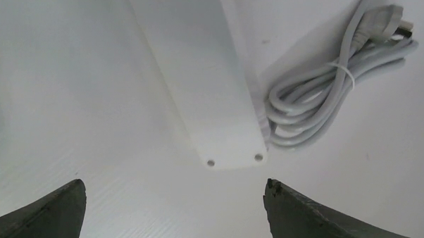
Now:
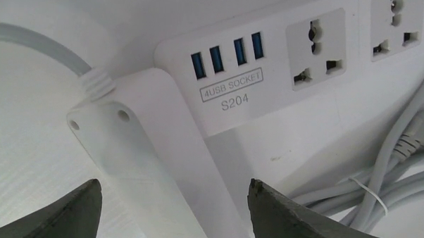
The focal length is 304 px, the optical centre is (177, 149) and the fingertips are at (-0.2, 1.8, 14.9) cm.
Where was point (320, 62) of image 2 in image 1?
out of view
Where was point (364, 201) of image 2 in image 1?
[336, 79]
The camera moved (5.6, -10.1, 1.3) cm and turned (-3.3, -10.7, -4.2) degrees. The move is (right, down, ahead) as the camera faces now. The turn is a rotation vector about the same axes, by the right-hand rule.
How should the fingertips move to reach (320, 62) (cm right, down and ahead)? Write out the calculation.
In image 1: out of view, so can't triangulate
Depth ≈ 15.8 cm
Right of the camera = (x - centre x) · depth / focal length = (320 - 177) · 15.8 / 304 = 7.4 cm
Down from the camera = (y - centre y) · depth / focal length = (62 - 149) · 15.8 / 304 = -4.5 cm
Offset = (right, down, depth) - fingertips = (7.4, -4.5, 15.8) - (-0.2, 1.8, 14.9) = (7.6, -6.3, 0.9) cm
Between the fingers? no
